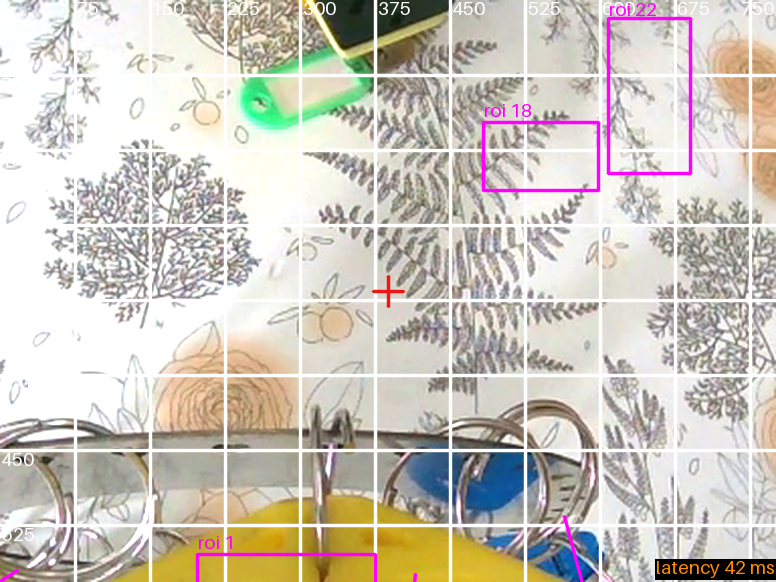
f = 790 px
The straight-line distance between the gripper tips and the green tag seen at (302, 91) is 197mm.
